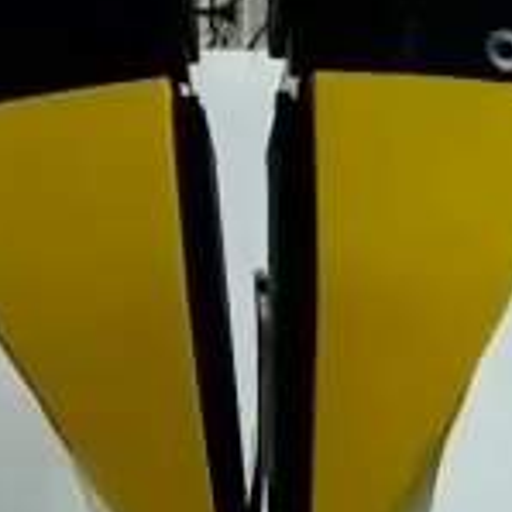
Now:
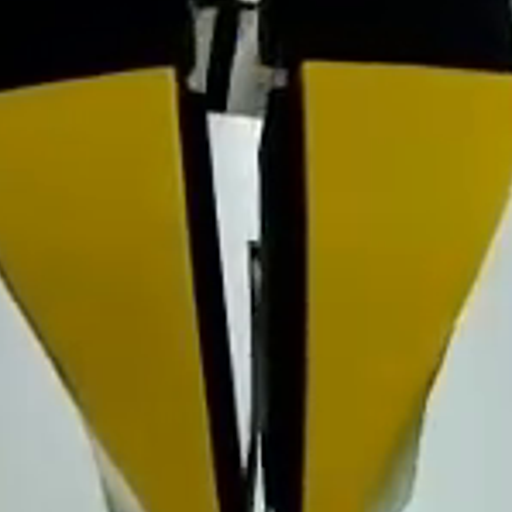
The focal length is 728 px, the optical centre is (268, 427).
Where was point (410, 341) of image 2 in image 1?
moved
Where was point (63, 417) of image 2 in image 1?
hidden
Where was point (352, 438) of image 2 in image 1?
moved
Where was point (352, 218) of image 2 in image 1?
moved
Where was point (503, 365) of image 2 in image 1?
out of view
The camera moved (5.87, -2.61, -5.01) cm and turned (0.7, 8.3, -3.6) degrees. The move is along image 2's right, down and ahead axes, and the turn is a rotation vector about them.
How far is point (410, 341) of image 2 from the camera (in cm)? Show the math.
Same point in image 1: it moved, so can't triangulate
Depth by eye ≈ 6.5 cm
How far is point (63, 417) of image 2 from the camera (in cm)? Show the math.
Same point in image 1: hidden, so can't triangulate
Depth by eye ≈ 32.3 cm
